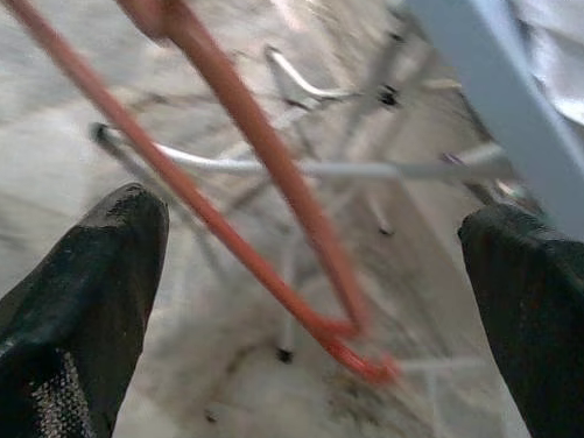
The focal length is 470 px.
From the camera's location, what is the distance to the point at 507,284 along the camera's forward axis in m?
0.08

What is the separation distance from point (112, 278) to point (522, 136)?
13.43 inches

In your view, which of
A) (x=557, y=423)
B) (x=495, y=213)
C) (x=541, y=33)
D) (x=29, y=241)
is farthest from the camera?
(x=29, y=241)

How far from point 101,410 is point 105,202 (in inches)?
1.48

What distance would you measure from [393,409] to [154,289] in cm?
117.4

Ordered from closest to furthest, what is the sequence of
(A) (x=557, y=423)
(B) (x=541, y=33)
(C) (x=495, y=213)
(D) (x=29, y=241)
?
(A) (x=557, y=423), (C) (x=495, y=213), (B) (x=541, y=33), (D) (x=29, y=241)

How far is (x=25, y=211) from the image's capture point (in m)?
0.81

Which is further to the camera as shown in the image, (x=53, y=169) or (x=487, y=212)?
(x=53, y=169)

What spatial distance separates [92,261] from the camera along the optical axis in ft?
0.22

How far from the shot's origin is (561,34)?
0.32 m

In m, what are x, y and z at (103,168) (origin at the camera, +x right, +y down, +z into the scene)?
(-0.359, -0.096, 0.889)

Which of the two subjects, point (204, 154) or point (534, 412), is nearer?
point (534, 412)

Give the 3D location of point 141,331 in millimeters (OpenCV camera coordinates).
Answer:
(-28, 21, 87)

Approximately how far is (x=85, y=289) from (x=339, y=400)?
1074 mm

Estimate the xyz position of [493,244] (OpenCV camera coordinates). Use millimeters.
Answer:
(38, 5, 90)

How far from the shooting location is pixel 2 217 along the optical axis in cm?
79.8

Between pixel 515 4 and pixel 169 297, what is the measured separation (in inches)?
28.74

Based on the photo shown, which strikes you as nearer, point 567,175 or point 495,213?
point 495,213

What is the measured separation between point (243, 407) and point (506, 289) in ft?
2.95

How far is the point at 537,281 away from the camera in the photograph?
7.5 cm

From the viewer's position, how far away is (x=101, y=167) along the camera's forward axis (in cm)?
88.8

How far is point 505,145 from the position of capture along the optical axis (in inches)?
13.83

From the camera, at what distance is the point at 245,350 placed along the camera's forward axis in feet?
3.09
